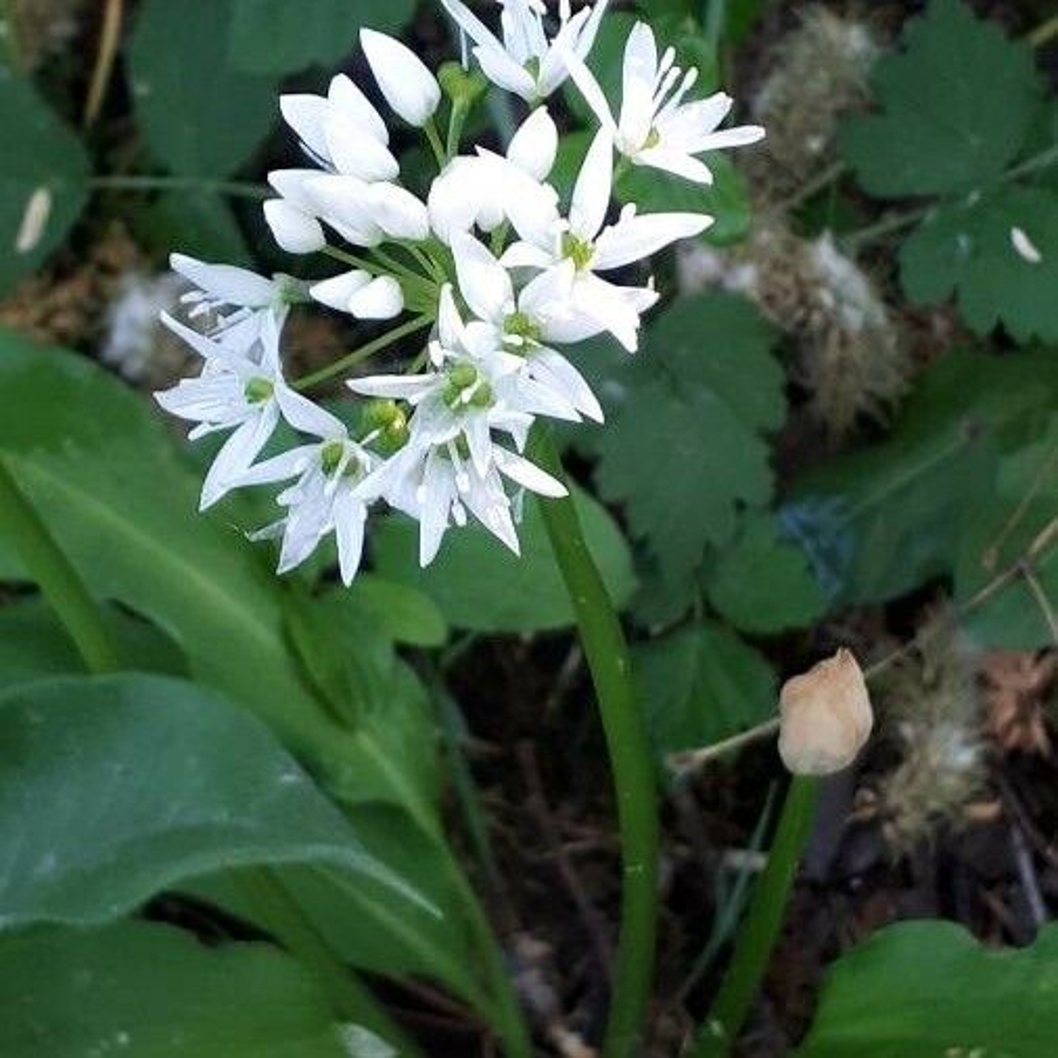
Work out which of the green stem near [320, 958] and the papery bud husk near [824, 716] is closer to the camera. the papery bud husk
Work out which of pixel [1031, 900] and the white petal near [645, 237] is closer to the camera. the white petal near [645, 237]
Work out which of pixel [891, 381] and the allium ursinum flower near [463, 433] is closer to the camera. the allium ursinum flower near [463, 433]
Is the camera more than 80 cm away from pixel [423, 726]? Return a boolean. false
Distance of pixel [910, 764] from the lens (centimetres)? 32.2 cm
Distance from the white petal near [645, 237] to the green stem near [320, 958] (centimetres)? 10.0 cm
